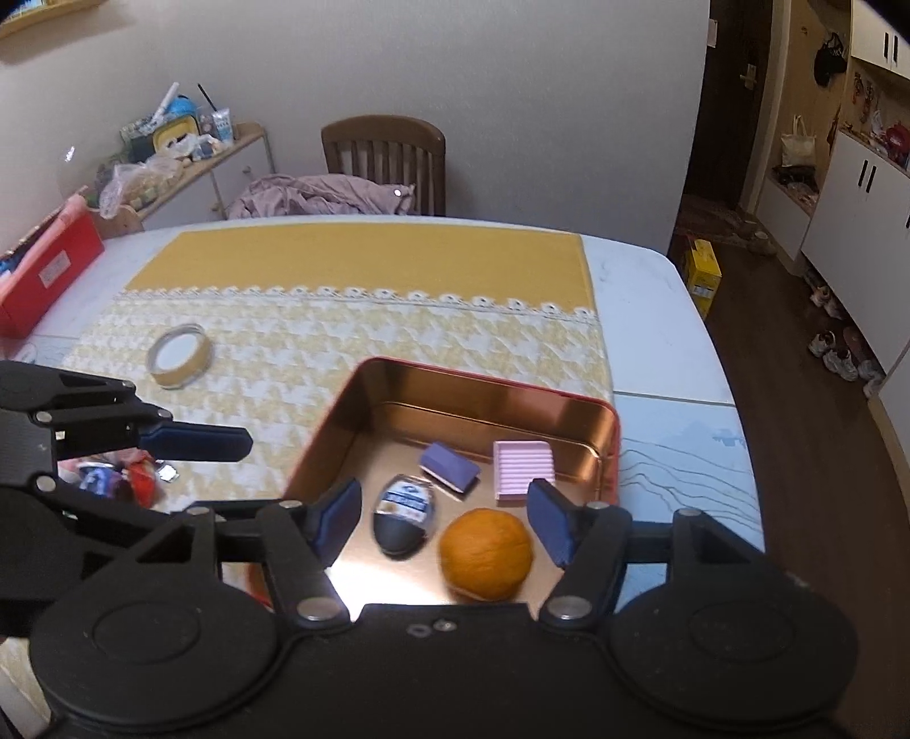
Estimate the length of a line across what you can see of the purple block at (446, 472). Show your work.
Actual size ≈ 2.5 cm
Edge pixels: (439, 485), (458, 453)
Size in pixels = sqrt((458 - 439)^2 + (485 - 453)^2) = 37 px
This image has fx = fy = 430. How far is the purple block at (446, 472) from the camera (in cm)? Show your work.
Distance from the camera = focal length * actual size / size in pixels = 430 * 2.5 / 37 = 29.1 cm
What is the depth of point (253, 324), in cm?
42.8
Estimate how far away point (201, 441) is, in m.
0.167
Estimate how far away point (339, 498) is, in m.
0.116
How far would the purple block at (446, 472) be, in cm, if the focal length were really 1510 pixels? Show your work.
Distance from the camera = focal length * actual size / size in pixels = 1510 * 2.5 / 37 = 102.0 cm
